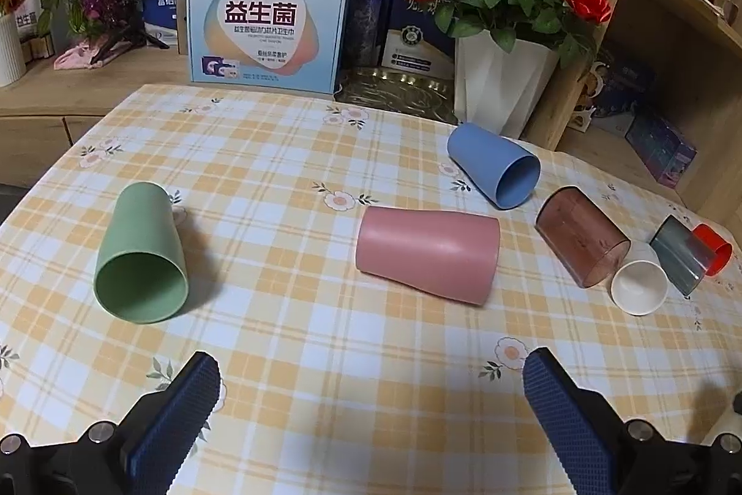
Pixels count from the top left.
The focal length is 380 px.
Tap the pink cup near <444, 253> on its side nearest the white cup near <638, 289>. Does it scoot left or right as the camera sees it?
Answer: left
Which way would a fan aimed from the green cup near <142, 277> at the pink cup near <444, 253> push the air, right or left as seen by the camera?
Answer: right
